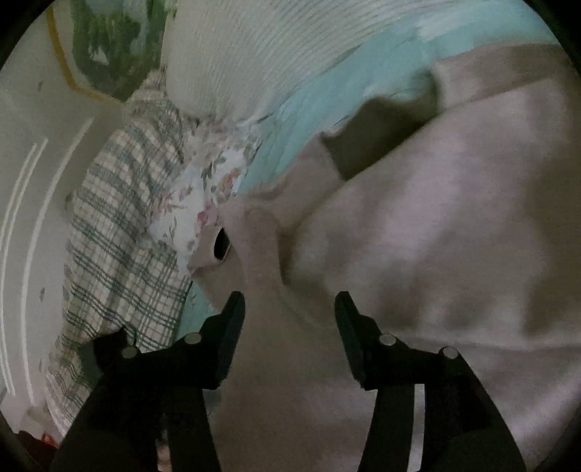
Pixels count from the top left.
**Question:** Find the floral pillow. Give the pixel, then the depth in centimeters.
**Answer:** (203,196), 54 centimetres

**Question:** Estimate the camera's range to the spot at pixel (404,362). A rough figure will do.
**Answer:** About 7 centimetres

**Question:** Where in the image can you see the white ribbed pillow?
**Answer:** (261,51)

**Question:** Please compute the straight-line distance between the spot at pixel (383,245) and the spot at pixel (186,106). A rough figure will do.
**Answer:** About 68 centimetres

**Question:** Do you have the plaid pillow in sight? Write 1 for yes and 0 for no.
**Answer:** 1

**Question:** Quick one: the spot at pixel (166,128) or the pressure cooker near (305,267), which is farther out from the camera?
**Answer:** Not visible

